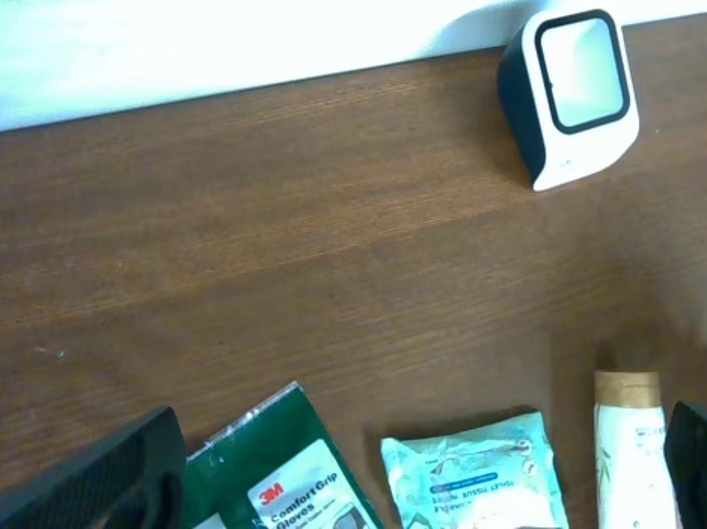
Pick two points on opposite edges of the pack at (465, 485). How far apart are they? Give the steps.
True span ≈ 12.1 cm
Endpoints: (394, 498), (554, 469)
Span in pixels = √((554 − 394)² + (498 − 469)²) = 163 px
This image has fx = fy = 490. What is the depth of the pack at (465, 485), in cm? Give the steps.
Depth = focal length × true span ÷ span in pixels = 490 × 12.1 ÷ 163 = 36.4 cm
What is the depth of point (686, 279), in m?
0.442
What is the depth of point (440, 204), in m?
0.411
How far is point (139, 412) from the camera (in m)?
0.337
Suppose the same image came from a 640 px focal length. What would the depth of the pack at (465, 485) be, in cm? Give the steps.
Depth = focal length × true span ÷ span in pixels = 640 × 12.1 ÷ 163 = 47.5 cm
